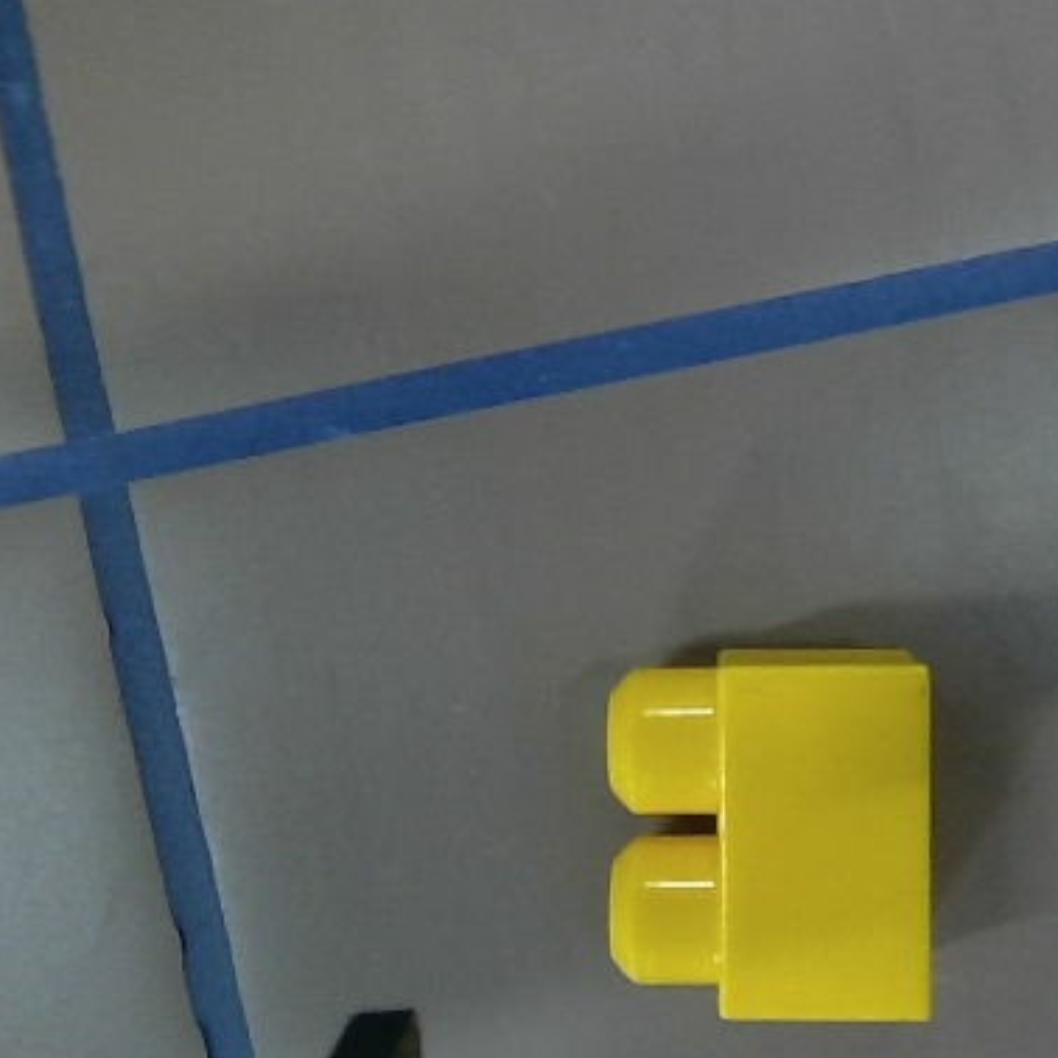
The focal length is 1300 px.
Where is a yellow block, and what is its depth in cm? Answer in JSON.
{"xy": [793, 905], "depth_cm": 22.6}
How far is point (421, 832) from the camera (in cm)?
25.8
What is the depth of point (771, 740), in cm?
22.5
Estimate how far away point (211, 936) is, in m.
0.259
